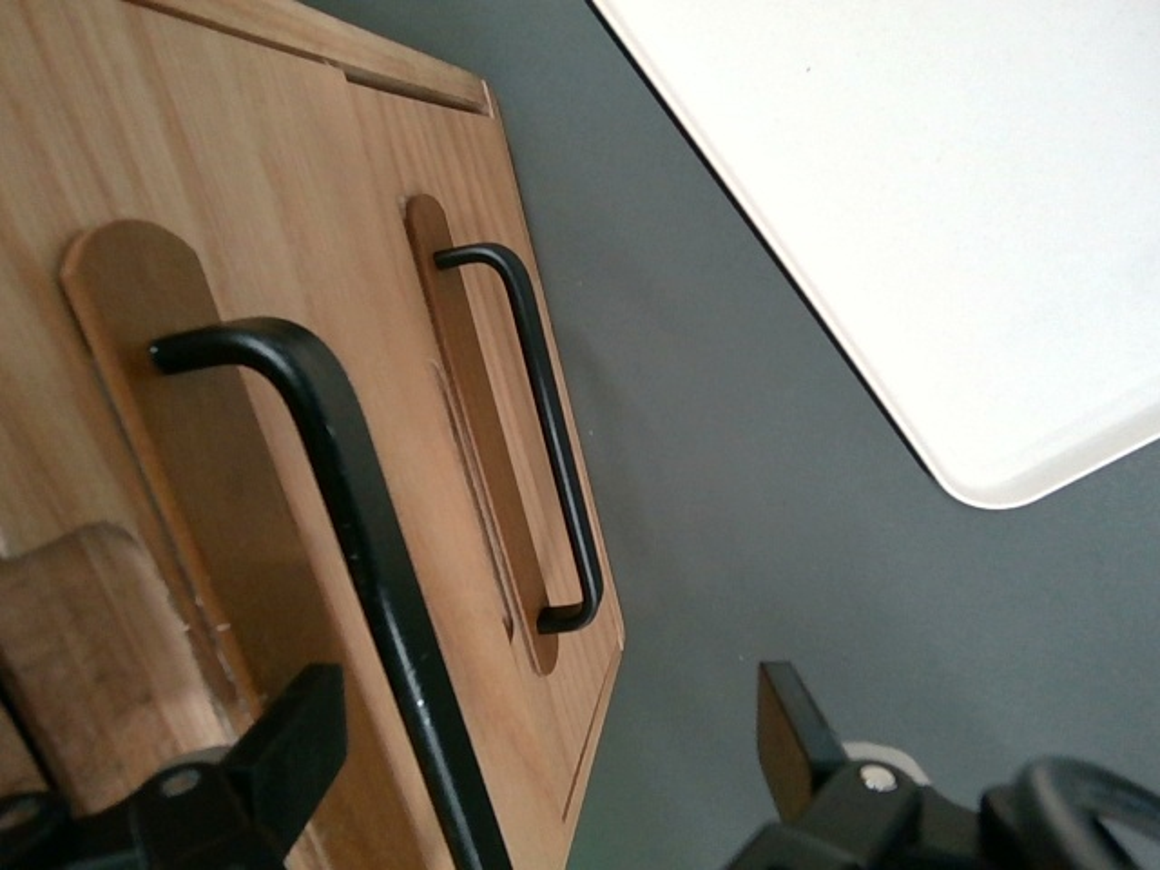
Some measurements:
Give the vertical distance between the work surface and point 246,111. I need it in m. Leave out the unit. 0.219
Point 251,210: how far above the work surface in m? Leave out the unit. 0.231
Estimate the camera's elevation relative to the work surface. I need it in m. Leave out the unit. 0.386
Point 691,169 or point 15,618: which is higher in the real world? point 15,618
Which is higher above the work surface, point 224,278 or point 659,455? point 224,278
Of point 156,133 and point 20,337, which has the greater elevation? point 20,337
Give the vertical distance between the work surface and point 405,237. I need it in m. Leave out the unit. 0.150
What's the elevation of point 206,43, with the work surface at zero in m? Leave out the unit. 0.226
